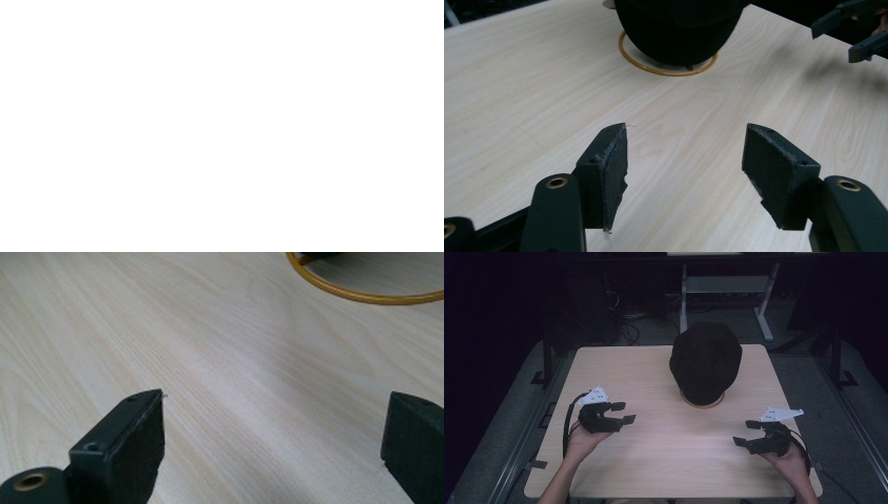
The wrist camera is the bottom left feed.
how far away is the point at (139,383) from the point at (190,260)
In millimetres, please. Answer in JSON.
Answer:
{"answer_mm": 128}
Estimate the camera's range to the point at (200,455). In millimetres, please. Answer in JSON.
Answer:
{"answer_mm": 167}
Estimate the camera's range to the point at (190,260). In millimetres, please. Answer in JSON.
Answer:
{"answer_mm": 273}
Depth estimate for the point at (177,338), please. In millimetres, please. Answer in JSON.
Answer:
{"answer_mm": 221}
